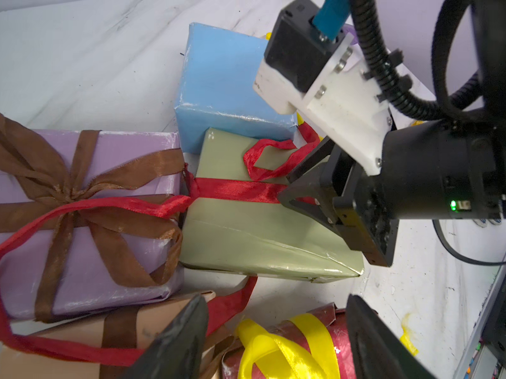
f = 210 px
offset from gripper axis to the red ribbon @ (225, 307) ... 4.8 cm left / 8.5 cm down
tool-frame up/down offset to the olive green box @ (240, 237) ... 3.7 cm down
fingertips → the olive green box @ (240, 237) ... 10.3 cm
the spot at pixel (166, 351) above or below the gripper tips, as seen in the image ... below
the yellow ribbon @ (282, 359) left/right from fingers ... 0.1 cm right
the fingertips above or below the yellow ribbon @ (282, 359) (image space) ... above
